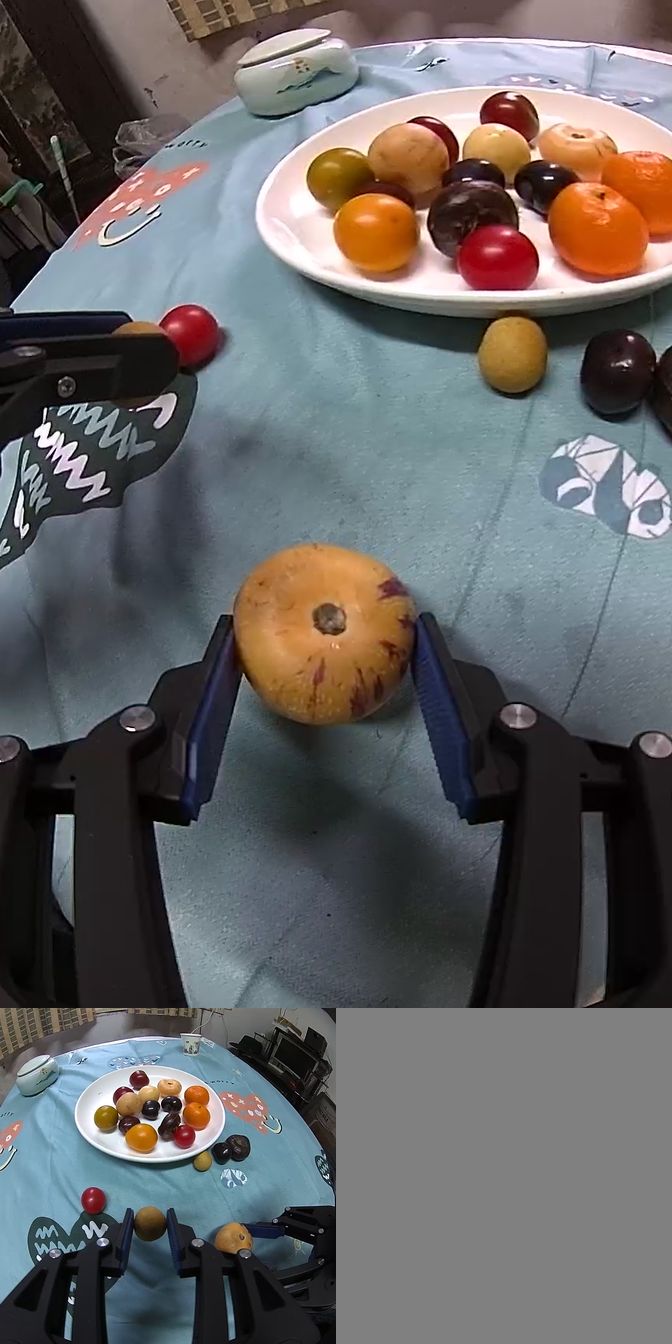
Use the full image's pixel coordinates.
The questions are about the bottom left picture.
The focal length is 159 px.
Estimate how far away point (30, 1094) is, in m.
0.306
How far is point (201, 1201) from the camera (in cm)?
19.5
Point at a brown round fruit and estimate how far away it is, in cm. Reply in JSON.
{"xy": [150, 1224], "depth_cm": 11.2}
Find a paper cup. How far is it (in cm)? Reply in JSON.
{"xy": [191, 1044], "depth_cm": 38.3}
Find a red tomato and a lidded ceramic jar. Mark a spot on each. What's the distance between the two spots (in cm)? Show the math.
Red tomato: pixel (93, 1200), depth ~ 17.1 cm
Lidded ceramic jar: pixel (37, 1075), depth ~ 27.4 cm
Offset across the image ~ 35.9 cm
Depth offset = 27.4 - 17.1 = 10.3 cm
Distance = sqrt(offset across the image**2 + depth offset**2) = sqrt(35.9**2 + 10.3**2) = 37.3 cm
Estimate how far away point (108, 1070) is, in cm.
35.1
